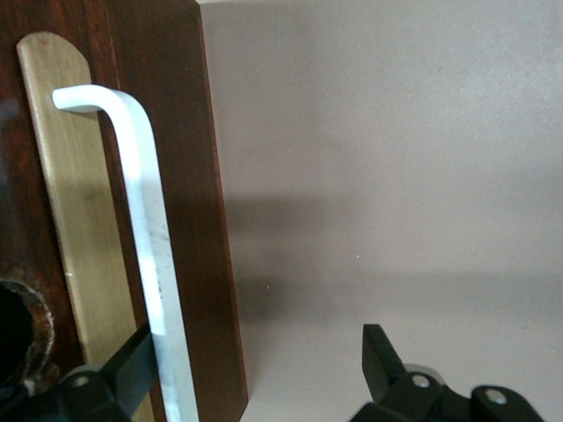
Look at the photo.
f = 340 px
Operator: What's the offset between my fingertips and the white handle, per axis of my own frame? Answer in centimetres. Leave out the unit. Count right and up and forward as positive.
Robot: -6.4, 10.8, -3.0
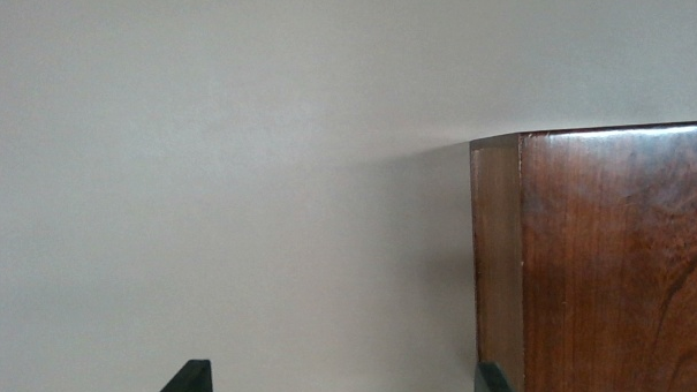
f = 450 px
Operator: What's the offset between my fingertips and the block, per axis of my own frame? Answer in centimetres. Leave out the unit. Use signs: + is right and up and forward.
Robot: 21.4, 3.2, 22.8
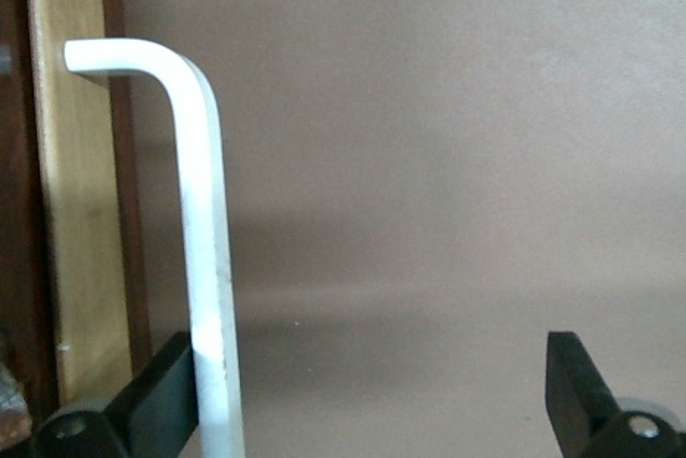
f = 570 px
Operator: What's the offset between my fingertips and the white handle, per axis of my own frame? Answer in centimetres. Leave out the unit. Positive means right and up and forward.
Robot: -7.0, 8.8, -1.8
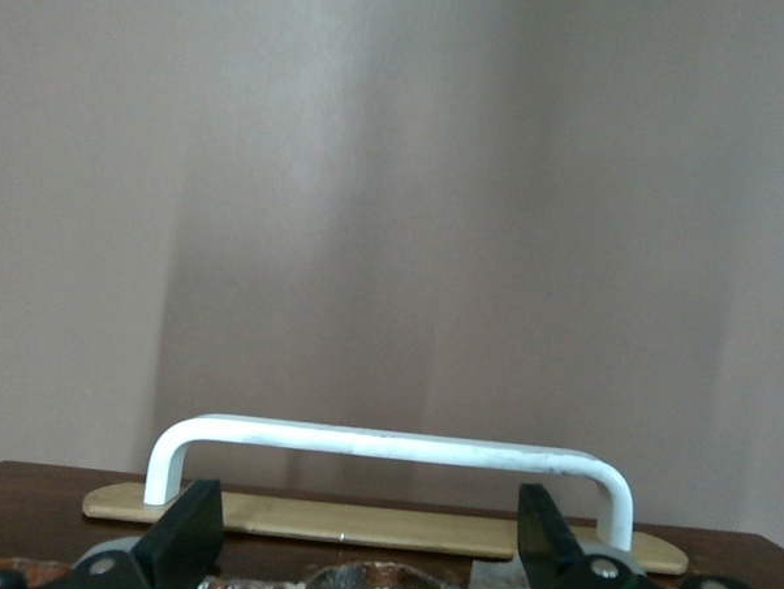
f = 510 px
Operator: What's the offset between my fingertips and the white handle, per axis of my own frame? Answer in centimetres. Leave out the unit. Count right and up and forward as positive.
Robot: -4.9, 2.3, 1.0
